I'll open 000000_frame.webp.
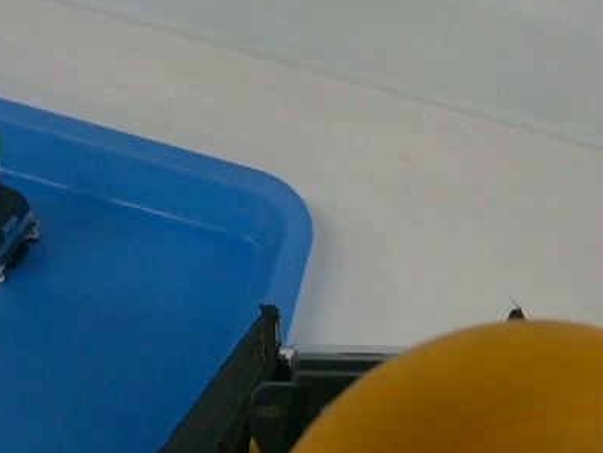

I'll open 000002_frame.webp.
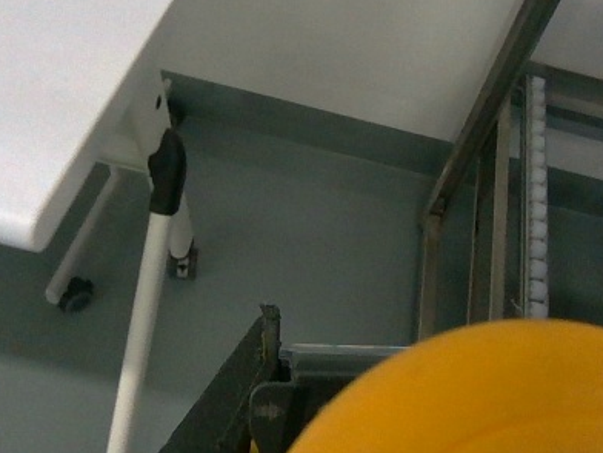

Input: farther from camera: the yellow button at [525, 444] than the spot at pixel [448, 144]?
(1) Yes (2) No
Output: 2
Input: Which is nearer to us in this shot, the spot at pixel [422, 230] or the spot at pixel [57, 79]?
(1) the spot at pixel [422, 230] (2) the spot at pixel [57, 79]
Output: 2
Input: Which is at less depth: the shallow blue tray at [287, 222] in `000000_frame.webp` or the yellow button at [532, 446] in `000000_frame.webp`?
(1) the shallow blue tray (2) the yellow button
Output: 2
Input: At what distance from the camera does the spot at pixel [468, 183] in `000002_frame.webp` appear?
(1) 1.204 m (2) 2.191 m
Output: 1
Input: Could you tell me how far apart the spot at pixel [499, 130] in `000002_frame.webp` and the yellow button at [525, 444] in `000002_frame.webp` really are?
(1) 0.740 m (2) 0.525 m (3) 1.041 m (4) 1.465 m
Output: 3
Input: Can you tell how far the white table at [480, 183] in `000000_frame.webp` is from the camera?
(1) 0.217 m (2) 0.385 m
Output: 2
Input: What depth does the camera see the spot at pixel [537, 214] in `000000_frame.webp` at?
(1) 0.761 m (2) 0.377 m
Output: 2
